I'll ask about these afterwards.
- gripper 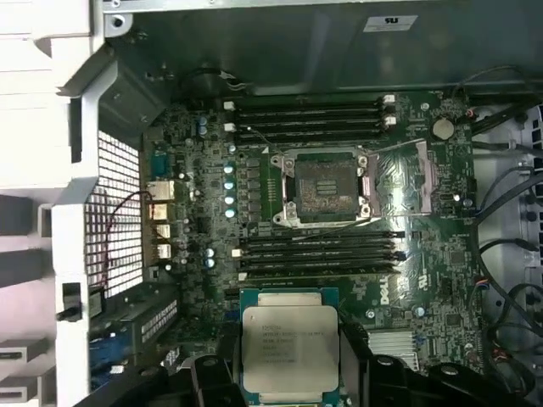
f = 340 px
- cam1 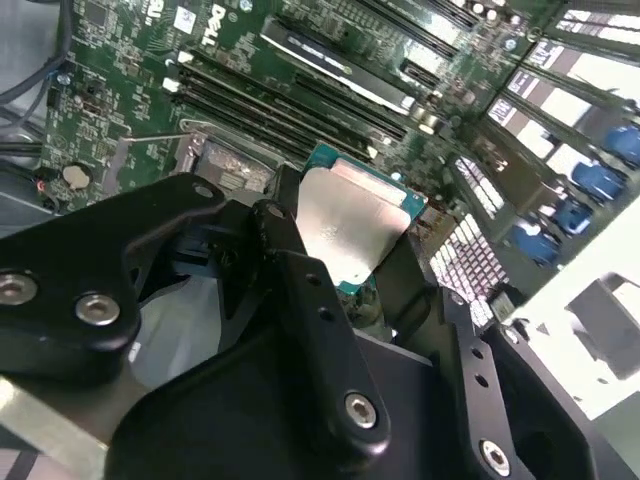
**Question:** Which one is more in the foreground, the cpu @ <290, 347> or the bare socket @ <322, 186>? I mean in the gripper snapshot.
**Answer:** The cpu

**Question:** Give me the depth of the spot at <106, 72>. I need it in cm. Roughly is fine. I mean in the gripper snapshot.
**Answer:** About 19 centimeters

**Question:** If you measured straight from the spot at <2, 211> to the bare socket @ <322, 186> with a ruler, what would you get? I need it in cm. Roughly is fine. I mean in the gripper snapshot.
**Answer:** About 30 centimeters

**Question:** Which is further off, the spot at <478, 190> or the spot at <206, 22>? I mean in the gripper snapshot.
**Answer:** The spot at <478, 190>

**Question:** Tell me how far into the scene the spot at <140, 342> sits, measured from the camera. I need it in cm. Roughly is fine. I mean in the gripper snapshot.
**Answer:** About 22 centimeters

